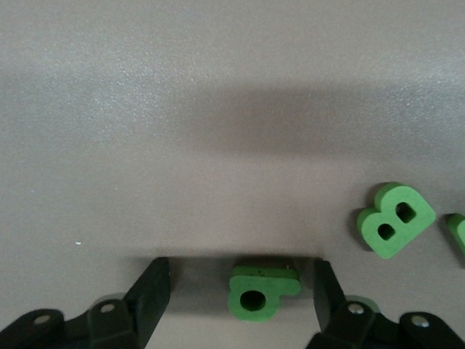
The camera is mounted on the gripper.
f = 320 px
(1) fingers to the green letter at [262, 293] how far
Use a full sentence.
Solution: The separation between the fingertips and the green letter at [262, 293] measures 0.018 meters.
